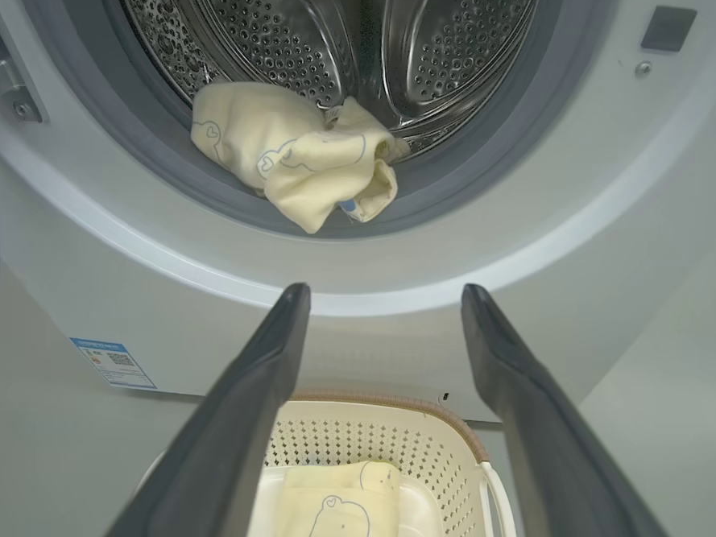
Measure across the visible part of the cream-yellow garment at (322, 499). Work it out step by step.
Physical size: about 12.3 cm
Edges: (279, 499), (398, 499)
Size in pixels = 398 - 279 = 119 px
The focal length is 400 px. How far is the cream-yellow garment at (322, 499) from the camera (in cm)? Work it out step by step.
Depth = focal length * physical size / size in pixels = 400 * 12.3 / 119 = 41.3 cm
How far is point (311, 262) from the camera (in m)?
0.343
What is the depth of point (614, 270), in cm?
29.7
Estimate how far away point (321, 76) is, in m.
0.582
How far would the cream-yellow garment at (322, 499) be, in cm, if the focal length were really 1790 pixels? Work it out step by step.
Depth = focal length * physical size / size in pixels = 1790 * 12.3 / 119 = 185.0 cm
